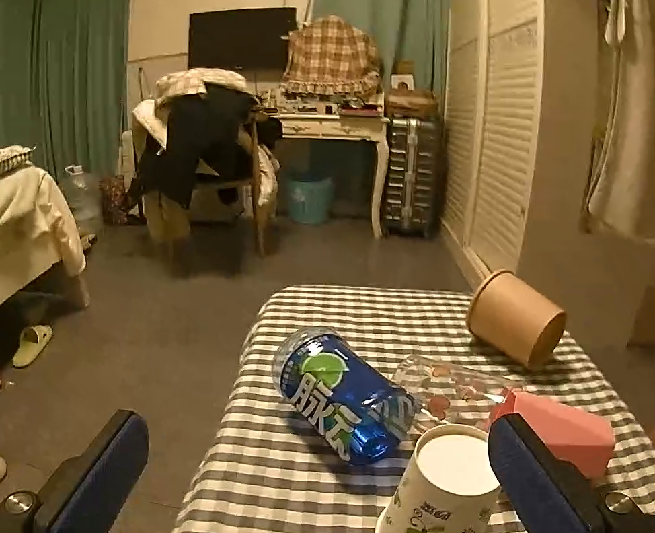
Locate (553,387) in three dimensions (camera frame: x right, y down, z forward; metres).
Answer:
(0.237, 0.122, 0.371)

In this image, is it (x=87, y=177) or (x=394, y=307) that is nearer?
(x=394, y=307)

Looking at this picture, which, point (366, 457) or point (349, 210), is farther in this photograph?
point (349, 210)

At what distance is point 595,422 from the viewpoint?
25.1 centimetres

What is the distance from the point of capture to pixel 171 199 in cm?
178.6

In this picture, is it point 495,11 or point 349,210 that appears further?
point 349,210

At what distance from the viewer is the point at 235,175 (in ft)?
6.24

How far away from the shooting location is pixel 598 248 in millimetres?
1230

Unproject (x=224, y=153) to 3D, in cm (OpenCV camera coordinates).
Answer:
(-39.9, -44.4, 154.3)

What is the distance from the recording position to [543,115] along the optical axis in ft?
3.60

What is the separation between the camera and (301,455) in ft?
0.96

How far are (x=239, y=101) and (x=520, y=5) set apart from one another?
1.22 meters

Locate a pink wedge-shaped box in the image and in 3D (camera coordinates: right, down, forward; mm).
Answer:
(562,431), at (168, 113, 242)

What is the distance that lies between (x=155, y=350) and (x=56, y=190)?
0.73 m

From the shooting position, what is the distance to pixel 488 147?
1756mm

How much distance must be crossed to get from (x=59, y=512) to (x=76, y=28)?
12.389ft

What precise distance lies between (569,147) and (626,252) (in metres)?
0.46

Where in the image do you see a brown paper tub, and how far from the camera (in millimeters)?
(518, 318), 394 millimeters

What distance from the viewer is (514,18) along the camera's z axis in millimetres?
1350

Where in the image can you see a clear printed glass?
[450, 385]

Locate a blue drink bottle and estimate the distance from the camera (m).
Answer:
(343, 398), 0.272 m
